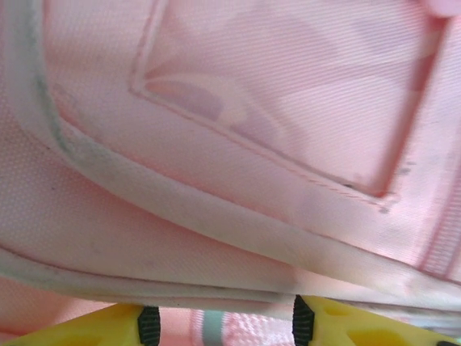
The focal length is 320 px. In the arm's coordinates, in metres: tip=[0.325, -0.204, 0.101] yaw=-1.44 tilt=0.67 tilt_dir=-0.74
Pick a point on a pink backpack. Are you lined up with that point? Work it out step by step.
Pink backpack: at (206, 158)
Spot straight below the gripper: (227, 310)
Gap right in the picture ≈ -0.011 m
Gap up in the picture ≈ 0.044 m
Picture right, in the arm's axes = (cos(yaw), sin(yaw)) = (cos(-1.44), sin(-1.44)) = (0.130, -0.991)
Picture up, in the arm's axes = (-sin(yaw), cos(yaw)) = (0.991, 0.130)
Move = gap right × picture right + gap up × picture up = -0.011 × (0.130, -0.991) + 0.044 × (0.991, 0.130) = (0.042, 0.017) m
Goal = tip + move = (0.325, -0.204) + (0.042, 0.017) = (0.367, -0.187) m
Length of the move = √(0.042² + 0.017²) = 0.045 m
Lined up (within 0.02 m)? 0.045 ≥ 0.02, so no
